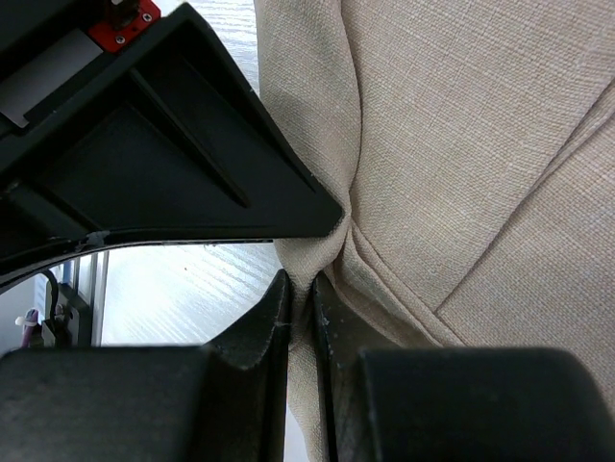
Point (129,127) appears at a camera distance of 0.10 m.
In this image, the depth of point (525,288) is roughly 0.11 m.
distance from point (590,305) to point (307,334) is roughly 0.10 m
